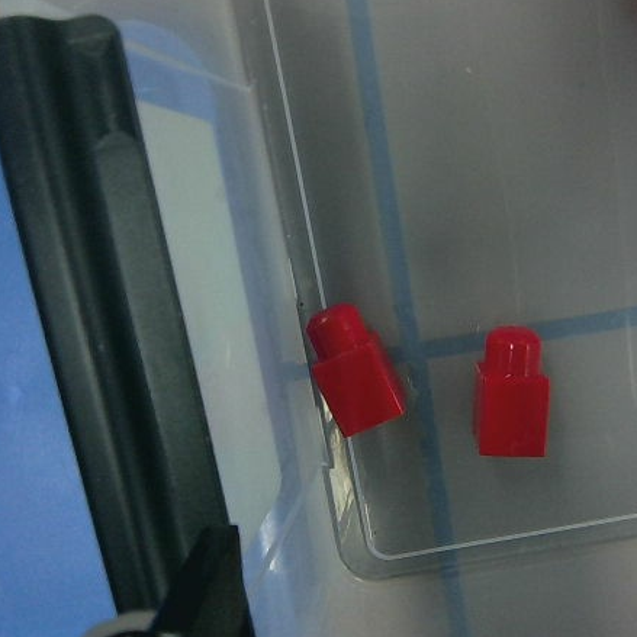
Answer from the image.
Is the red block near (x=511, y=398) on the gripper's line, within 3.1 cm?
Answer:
Nope
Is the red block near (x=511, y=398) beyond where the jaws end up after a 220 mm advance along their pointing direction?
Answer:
Nope
